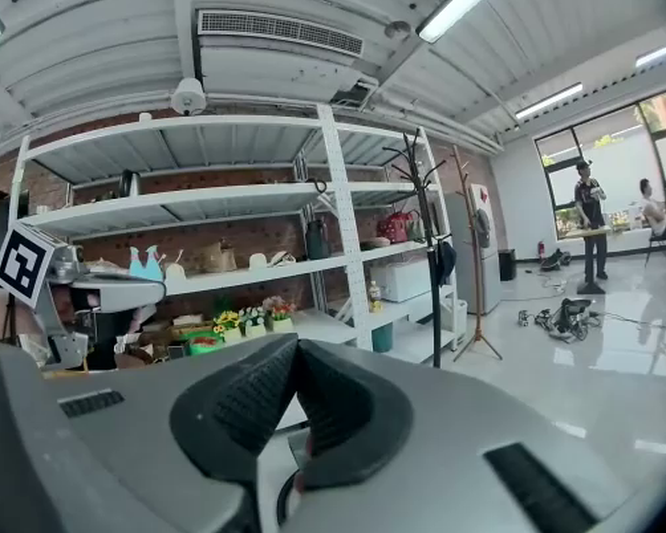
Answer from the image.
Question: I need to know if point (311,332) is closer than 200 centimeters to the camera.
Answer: yep

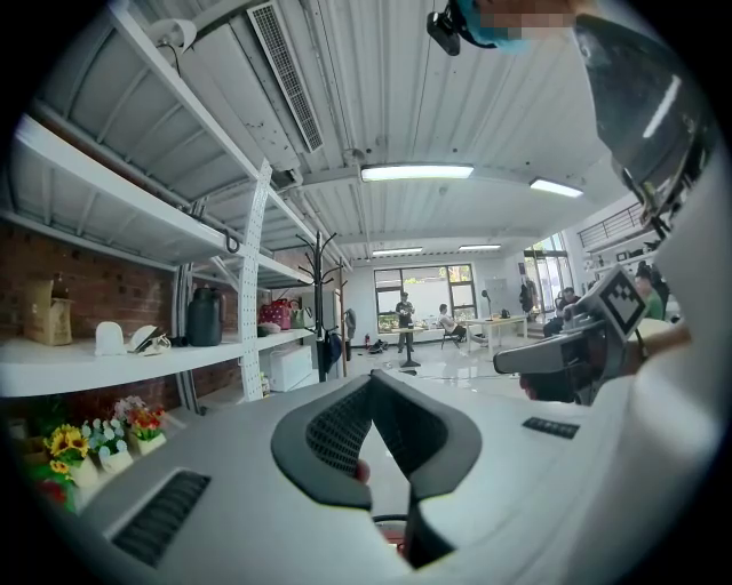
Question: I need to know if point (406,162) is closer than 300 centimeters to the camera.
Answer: yep

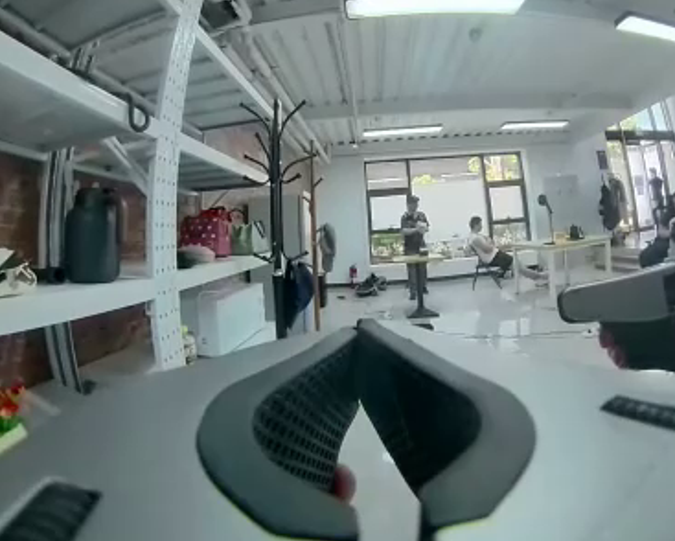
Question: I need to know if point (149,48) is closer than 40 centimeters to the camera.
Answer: nope

